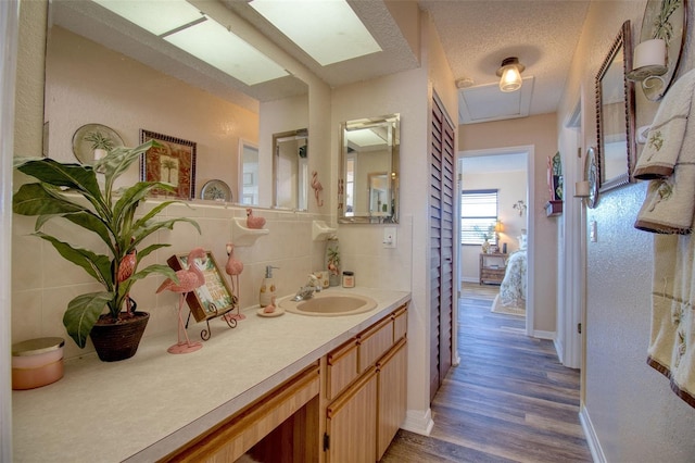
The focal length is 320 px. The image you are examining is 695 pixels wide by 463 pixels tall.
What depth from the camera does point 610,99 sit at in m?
1.42

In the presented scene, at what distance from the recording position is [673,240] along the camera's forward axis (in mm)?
719

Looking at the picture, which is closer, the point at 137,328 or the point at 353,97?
the point at 137,328

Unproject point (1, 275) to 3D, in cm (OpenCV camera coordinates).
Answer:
(-44, 6, 41)

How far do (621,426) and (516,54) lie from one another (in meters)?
2.31

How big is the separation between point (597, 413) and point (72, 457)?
217cm

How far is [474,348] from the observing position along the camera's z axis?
3.19 meters

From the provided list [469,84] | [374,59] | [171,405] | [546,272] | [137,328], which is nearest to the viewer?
[171,405]

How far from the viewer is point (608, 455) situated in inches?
57.8

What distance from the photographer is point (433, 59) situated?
6.57 feet

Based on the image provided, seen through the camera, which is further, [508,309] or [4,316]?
[508,309]

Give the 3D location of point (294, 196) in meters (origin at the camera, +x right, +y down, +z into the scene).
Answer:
(-0.30, -0.20, 1.83)

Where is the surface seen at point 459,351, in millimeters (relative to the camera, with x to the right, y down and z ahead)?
(1096, 1171, 3113)

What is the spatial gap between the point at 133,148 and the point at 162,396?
0.71 m

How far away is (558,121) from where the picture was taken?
10.8 ft

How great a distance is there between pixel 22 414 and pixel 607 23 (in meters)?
2.51

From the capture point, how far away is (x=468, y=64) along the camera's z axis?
2432 mm

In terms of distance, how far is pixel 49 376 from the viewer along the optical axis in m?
0.73

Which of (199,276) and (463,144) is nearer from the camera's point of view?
(199,276)

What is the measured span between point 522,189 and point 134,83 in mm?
7246

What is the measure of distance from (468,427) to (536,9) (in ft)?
8.15

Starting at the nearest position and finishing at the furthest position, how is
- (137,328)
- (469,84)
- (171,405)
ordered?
(171,405), (137,328), (469,84)

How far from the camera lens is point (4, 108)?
0.40 meters
